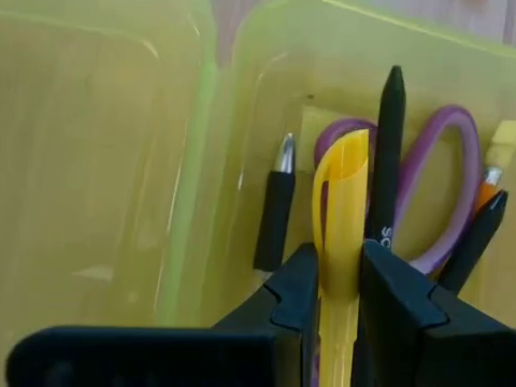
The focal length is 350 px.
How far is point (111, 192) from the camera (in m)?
0.131
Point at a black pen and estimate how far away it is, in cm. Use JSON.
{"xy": [468, 251], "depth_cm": 14.7}
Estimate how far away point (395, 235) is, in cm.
15.2
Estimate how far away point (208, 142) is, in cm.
13.9
